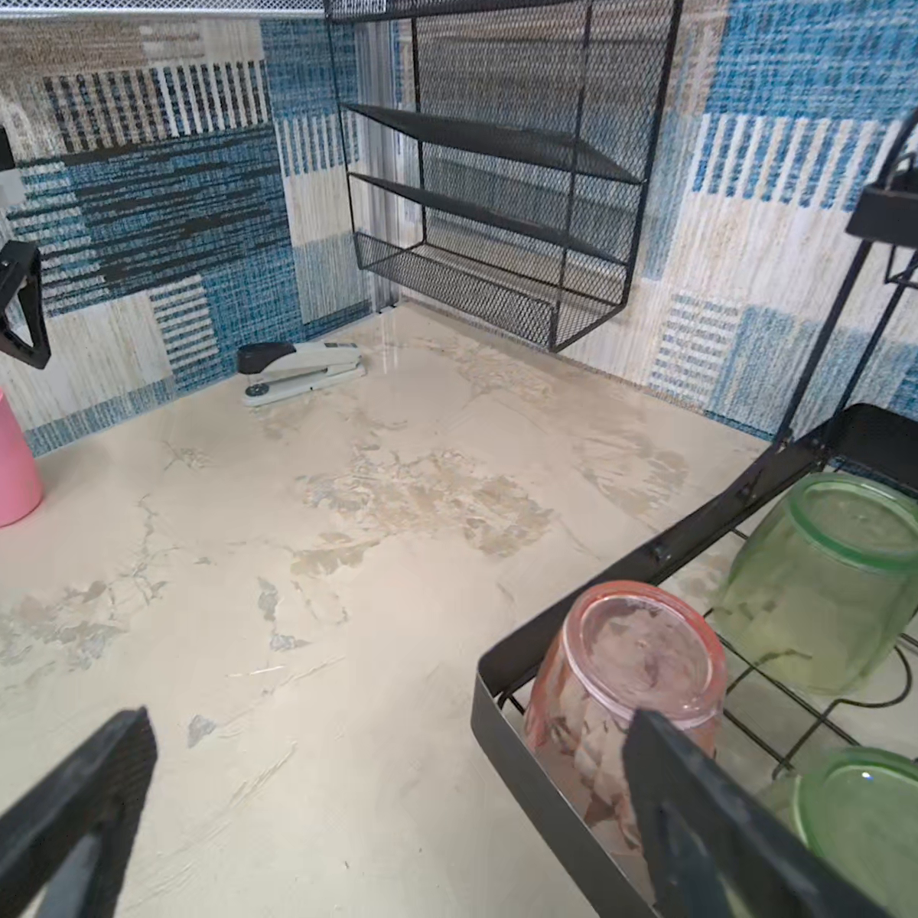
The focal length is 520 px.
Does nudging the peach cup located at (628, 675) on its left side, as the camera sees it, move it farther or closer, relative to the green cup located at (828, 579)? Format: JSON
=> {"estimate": "closer"}
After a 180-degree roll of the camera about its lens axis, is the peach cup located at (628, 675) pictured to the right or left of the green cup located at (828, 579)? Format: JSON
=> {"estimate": "right"}
